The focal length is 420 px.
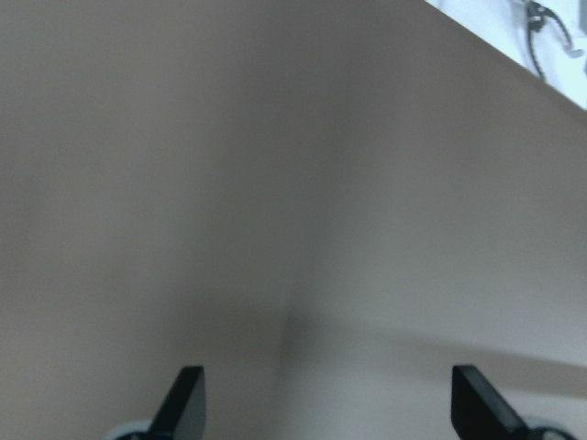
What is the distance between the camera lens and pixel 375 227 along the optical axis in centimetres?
36.0

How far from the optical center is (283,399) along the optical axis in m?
0.28

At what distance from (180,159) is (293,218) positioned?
3.72 inches

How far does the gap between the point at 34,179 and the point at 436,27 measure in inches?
16.76

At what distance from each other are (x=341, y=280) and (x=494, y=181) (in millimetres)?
214

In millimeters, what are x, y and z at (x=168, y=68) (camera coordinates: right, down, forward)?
(-95, -113, 318)

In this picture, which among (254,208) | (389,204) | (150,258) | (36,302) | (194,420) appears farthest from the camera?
(389,204)

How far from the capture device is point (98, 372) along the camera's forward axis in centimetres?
24.4

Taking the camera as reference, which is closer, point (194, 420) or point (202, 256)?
point (194, 420)

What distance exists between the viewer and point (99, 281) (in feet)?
0.85

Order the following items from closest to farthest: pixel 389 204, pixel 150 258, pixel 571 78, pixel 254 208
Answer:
1. pixel 150 258
2. pixel 254 208
3. pixel 389 204
4. pixel 571 78

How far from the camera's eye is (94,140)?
0.28 metres

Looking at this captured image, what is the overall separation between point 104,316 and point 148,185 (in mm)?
90

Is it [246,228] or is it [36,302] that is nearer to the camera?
[36,302]

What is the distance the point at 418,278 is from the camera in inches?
14.32

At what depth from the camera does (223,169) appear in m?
0.32

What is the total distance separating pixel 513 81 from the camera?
0.50 meters

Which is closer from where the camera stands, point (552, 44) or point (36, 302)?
point (36, 302)

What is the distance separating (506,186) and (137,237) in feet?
1.19

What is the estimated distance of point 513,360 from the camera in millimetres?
381

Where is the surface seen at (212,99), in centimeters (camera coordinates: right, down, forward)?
(-6.4, -9.2, 32.9)

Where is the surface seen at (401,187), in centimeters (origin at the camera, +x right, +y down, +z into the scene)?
(9.6, -2.8, 38.3)

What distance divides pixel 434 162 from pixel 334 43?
148 millimetres
